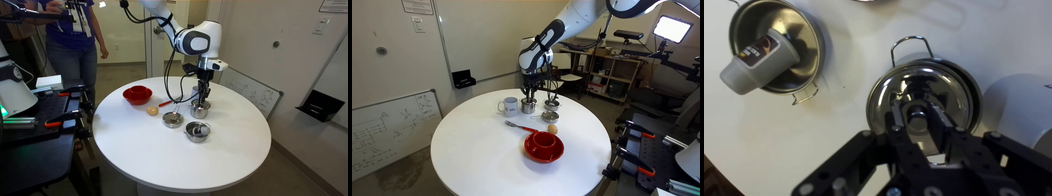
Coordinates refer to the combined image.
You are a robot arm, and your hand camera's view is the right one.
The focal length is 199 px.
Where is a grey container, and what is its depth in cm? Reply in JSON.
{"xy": [768, 61], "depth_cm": 20.0}
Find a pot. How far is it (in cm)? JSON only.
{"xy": [976, 102], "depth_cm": 18.2}
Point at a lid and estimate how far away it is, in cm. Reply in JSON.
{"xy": [922, 84], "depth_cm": 17.7}
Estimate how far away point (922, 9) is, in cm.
21.3
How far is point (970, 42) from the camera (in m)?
0.219
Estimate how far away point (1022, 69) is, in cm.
22.2
